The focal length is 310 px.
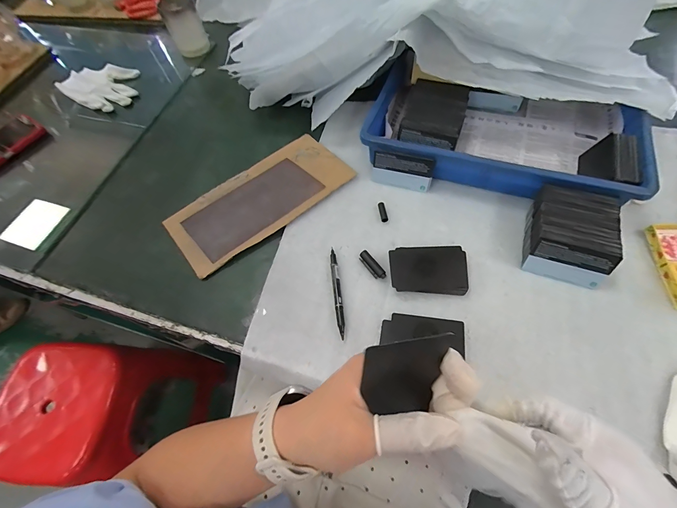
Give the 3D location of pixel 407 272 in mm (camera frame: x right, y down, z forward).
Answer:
(88, 23, 398)

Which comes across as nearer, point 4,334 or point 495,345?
point 495,345

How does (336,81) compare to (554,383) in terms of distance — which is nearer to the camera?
(554,383)

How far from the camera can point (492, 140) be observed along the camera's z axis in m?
0.51

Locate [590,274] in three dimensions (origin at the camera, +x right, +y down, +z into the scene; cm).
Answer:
(30.6, 2.5, 38.1)

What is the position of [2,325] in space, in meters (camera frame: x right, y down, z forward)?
(-1.272, 0.270, 1.186)

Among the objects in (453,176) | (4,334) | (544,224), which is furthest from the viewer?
(4,334)

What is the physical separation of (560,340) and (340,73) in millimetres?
470

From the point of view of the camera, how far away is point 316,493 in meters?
0.40

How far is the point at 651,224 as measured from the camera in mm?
401

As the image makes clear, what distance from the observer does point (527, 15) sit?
0.40 meters

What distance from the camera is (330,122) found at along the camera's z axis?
0.56 m

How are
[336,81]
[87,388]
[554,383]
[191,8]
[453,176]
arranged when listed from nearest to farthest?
[554,383] → [453,176] → [336,81] → [191,8] → [87,388]

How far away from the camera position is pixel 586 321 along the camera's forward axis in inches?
14.41

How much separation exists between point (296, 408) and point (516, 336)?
0.28 meters

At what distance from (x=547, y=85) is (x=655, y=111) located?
0.427ft

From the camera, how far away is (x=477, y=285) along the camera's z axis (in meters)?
0.40

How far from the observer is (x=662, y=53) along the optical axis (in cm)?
59.3

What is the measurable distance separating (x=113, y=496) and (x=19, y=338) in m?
1.44

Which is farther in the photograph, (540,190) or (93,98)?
(93,98)

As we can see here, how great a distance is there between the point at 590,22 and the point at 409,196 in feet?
0.98

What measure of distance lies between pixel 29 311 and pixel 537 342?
1640 mm

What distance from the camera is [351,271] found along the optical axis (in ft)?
1.38
